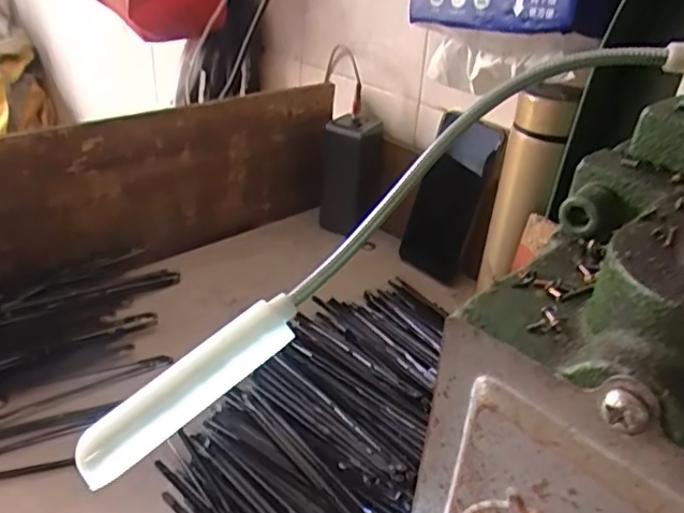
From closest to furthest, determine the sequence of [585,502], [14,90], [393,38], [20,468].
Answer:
1. [585,502]
2. [20,468]
3. [393,38]
4. [14,90]

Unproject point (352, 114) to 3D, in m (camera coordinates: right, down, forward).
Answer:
(0.011, -0.159, 0.697)

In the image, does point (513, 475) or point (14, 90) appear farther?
point (14, 90)

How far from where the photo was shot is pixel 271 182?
2.390ft

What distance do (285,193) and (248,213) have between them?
52 millimetres

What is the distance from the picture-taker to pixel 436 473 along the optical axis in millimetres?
176

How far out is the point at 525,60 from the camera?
50.8 cm

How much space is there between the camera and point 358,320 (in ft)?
1.850

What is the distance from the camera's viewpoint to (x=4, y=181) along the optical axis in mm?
512

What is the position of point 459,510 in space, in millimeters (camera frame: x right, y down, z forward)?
(31, 68, 166)

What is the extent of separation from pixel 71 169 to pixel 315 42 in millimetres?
366

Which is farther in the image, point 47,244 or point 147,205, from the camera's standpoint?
point 147,205

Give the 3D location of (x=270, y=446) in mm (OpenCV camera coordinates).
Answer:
(-49, 131, 429)

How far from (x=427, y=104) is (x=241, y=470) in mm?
418

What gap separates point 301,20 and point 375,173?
0.225m

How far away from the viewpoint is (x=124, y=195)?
610 mm

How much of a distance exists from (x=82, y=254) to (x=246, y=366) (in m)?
0.411

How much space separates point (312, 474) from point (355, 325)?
0.171 m

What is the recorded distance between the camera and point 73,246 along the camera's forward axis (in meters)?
0.566

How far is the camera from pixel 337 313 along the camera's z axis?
56.3 cm

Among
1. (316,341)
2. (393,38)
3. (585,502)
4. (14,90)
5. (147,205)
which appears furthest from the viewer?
(14,90)

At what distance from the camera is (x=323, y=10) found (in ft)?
2.500

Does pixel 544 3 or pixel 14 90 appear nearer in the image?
pixel 544 3
